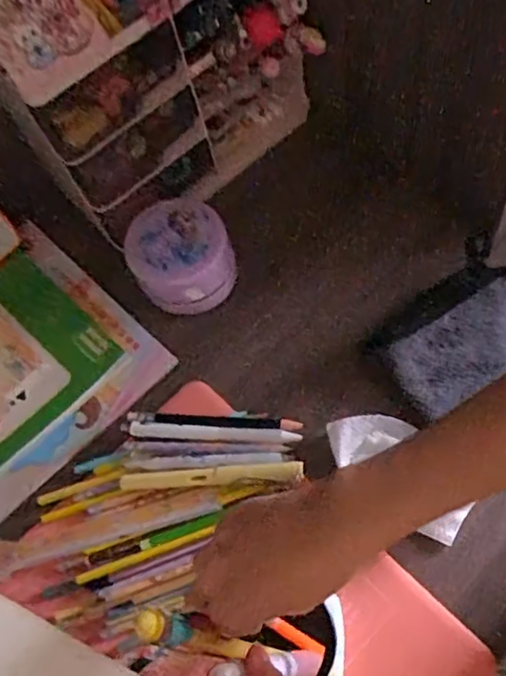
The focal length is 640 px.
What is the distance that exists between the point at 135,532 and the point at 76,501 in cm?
5.8

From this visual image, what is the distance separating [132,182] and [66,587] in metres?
0.321

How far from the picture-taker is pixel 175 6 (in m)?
0.470

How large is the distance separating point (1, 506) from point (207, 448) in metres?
0.171

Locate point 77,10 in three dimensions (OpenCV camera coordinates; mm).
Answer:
(-105, -198, 437)

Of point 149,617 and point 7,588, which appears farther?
point 7,588

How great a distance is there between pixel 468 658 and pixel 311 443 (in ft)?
0.624

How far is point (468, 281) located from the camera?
520 mm

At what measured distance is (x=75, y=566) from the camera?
48.0cm

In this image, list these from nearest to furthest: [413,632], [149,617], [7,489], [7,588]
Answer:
[149,617], [413,632], [7,588], [7,489]

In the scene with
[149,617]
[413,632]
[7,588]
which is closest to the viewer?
[149,617]

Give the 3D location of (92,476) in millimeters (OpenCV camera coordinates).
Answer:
(-124, 112, 512)

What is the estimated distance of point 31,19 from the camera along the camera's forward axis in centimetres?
43.3

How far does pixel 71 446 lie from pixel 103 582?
0.117 metres

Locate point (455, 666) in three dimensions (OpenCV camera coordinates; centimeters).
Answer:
(14.1, 23.0, 41.3)

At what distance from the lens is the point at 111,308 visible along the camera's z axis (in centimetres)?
58.4

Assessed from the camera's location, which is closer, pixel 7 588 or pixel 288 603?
pixel 288 603

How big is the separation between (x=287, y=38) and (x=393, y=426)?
1.062ft

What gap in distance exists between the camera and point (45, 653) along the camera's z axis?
0.393 metres

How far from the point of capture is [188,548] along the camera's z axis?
464 millimetres

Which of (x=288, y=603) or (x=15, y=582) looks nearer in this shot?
(x=288, y=603)

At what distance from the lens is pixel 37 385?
21.23 inches

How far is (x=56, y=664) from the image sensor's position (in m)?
0.397
